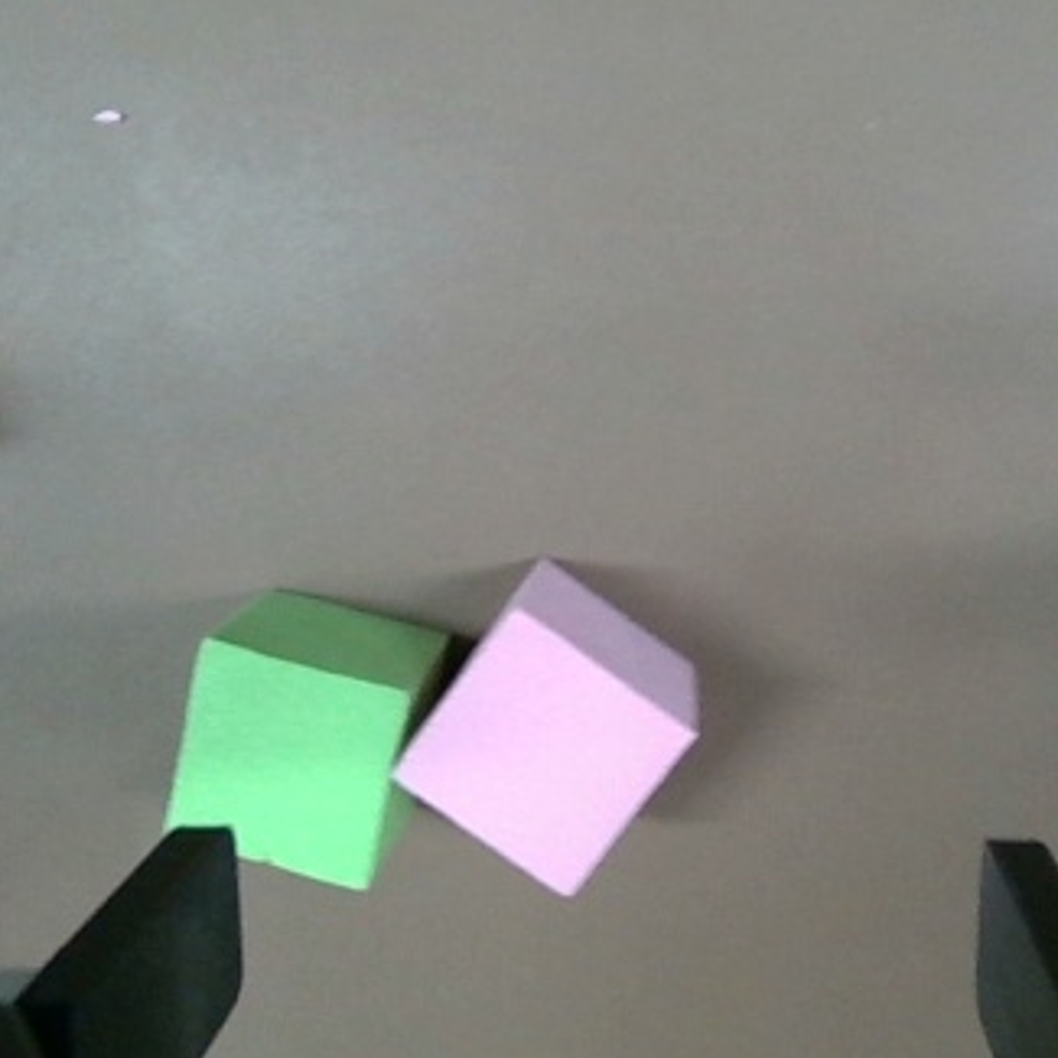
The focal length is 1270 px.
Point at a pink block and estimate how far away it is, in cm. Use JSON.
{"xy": [551, 724], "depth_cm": 34.1}
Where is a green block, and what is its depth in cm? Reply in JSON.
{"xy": [307, 734], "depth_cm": 34.7}
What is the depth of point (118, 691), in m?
0.410
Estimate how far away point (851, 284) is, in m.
0.388
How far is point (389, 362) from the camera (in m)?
0.395
